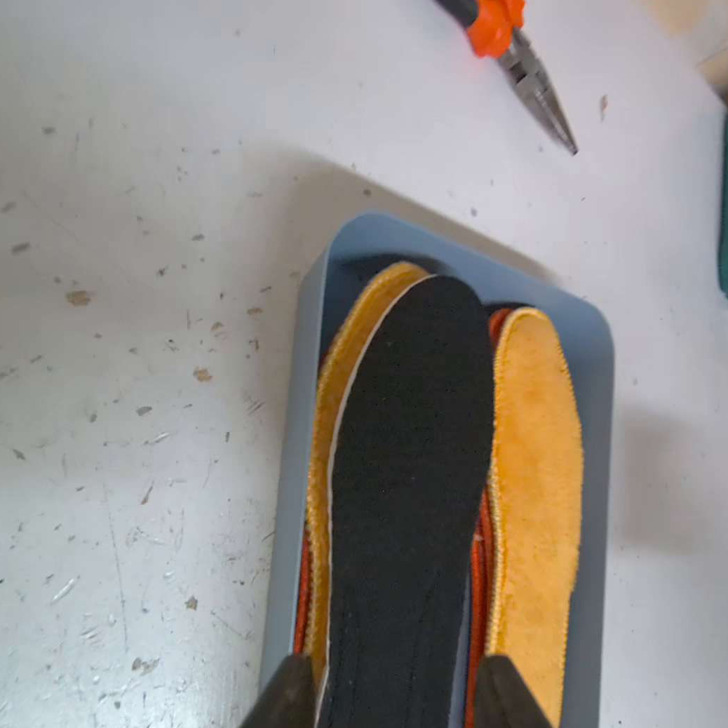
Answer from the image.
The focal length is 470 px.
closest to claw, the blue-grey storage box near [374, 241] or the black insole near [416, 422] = The black insole.
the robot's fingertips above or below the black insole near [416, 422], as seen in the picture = Below.
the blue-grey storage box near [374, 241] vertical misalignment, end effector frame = 6.0 cm up.
